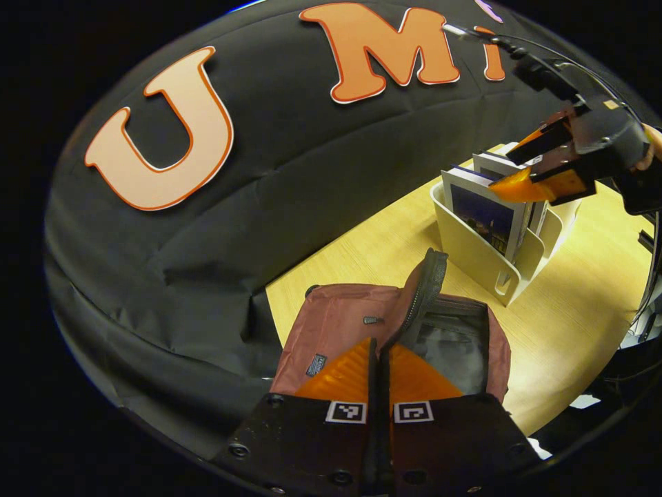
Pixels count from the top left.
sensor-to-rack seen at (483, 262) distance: 0.323 metres.
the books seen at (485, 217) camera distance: 0.291 metres.
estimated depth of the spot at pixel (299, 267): 0.662 metres.
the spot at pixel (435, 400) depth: 0.060 metres.
